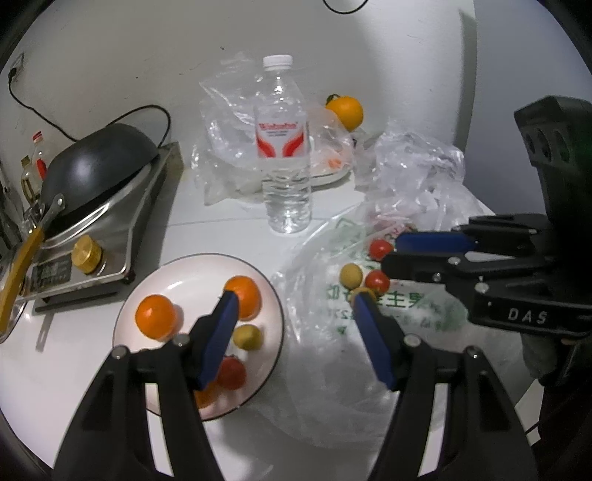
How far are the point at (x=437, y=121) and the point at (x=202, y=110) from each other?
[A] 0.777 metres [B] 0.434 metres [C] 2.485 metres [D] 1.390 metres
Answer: [A]
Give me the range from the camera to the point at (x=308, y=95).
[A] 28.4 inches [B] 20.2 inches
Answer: [B]
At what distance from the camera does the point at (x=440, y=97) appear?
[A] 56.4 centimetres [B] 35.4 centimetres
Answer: [A]
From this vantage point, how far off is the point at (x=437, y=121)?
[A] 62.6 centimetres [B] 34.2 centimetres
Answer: [A]
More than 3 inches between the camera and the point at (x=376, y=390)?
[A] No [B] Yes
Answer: [B]
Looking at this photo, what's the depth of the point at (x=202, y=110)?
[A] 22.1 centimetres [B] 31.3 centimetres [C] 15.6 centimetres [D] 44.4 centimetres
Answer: [B]
